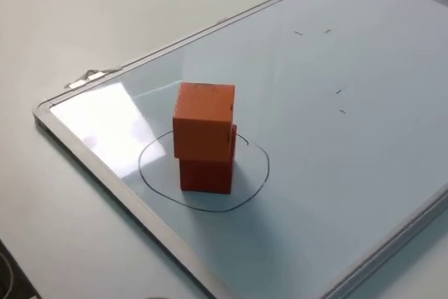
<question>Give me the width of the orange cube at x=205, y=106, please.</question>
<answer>5.0 cm</answer>
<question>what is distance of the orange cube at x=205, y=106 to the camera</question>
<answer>44.2 cm</answer>
